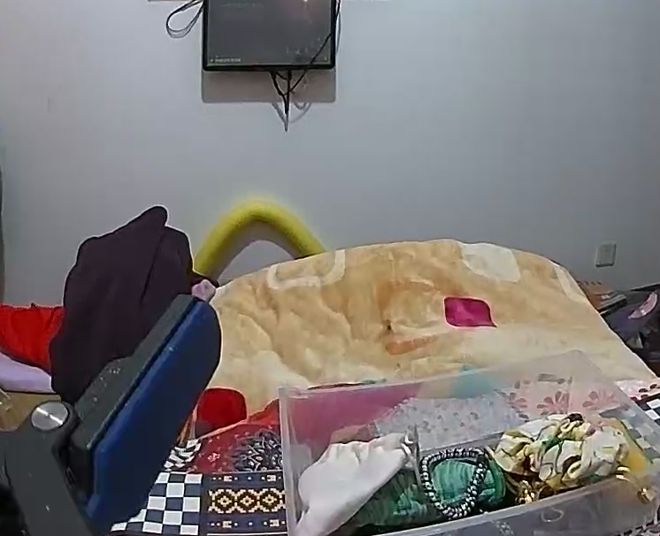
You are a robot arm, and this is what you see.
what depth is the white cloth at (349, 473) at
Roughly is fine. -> 314 millimetres or so.
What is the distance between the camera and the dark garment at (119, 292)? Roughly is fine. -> It's about 937 millimetres away.
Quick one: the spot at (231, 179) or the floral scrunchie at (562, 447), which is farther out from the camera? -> The spot at (231, 179), it's more distant.
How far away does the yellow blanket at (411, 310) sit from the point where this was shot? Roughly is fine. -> Looks like 916 millimetres.
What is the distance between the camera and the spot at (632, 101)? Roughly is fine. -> The depth is 1704 millimetres.
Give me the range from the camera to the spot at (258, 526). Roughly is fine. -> 380 millimetres or so.
